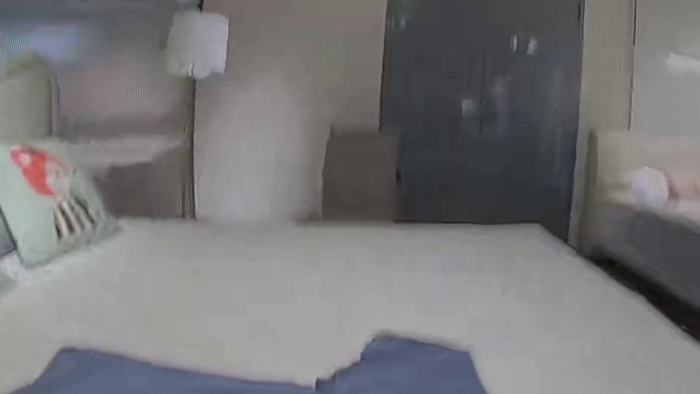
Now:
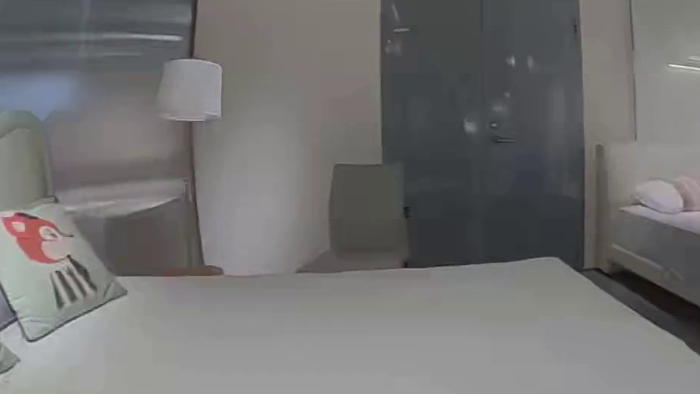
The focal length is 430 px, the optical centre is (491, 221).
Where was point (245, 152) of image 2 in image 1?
[245, 110]
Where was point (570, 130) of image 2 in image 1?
[565, 113]
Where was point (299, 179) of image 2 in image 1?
[296, 140]
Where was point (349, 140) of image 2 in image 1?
[348, 106]
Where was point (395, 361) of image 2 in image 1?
[376, 297]
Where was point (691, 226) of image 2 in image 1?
[673, 216]
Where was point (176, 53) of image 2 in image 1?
[186, 7]
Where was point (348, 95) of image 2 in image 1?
[350, 62]
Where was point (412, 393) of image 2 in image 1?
[388, 323]
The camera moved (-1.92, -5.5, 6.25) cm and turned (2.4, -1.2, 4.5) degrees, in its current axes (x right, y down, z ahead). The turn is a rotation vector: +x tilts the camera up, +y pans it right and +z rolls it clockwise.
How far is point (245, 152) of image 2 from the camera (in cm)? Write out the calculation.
In image 1: (245, 110)
Lens distortion: too large to triangulate
Depth by eye ~ 261.1 cm
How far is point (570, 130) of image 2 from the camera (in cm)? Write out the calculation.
In image 1: (565, 113)
Lens distortion: small
Without the rotation = (565, 113) rotated by (-2.4, 1.2, -4.5) degrees = (566, 126)
Parallax in x = 566 - 570 = -4 px, too small to triangulate
Depth by eye ~ 306.5 cm
